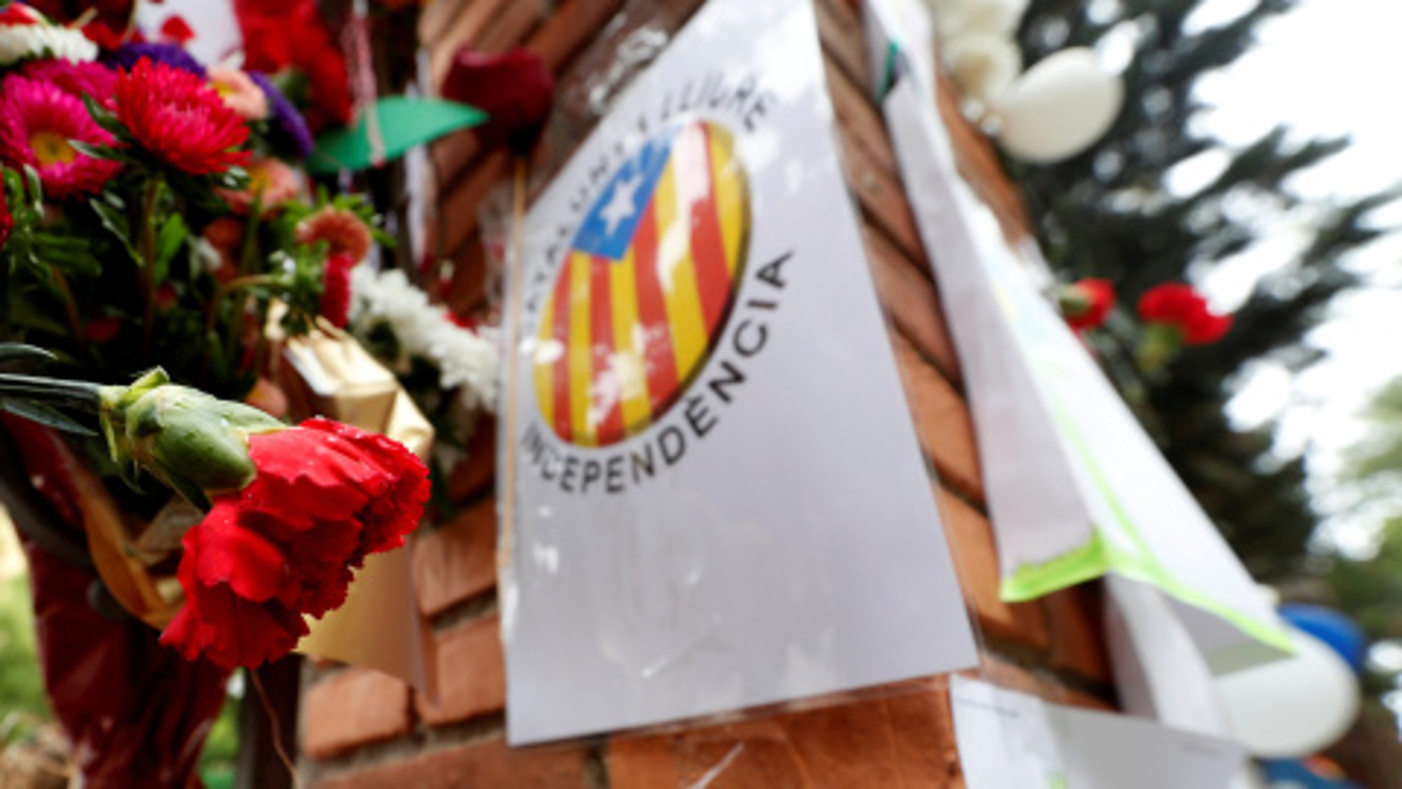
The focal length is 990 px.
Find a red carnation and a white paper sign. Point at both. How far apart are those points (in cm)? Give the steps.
Red carnation: pixel (264, 512), depth ≈ 22.3 cm
White paper sign: pixel (1061, 428), depth ≈ 39.7 cm
Gap across the image ≈ 24.3 cm
Depth gap = 39.7 − 22.3 = 17.4 cm
Distance = √(gap across the image² + depth gap²) = √(24.3² + 17.4²) = 29.9 cm
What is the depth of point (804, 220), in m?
0.375
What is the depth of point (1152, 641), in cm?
45.3
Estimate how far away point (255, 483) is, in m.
0.225
